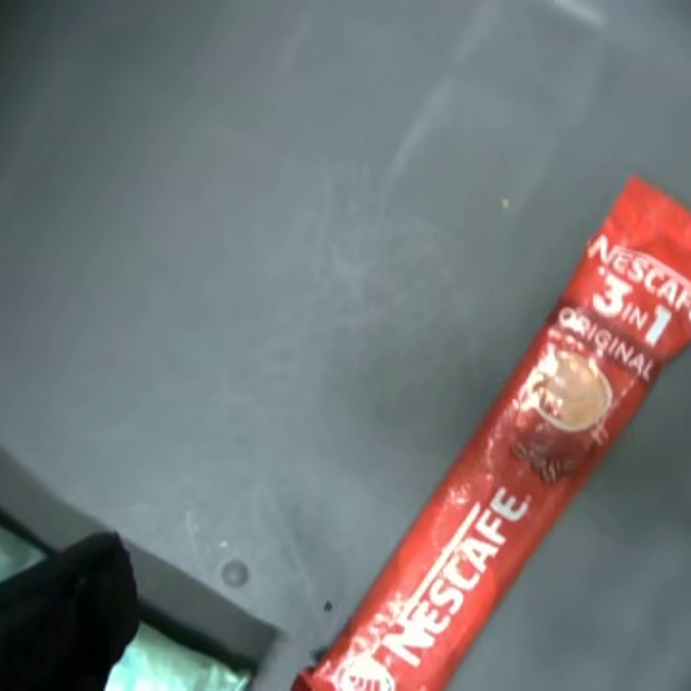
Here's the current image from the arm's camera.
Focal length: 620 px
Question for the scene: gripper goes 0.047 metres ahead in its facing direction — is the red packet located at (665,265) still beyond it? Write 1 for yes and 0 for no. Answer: 1
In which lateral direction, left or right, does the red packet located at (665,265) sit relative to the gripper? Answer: It's right for the red packet located at (665,265).
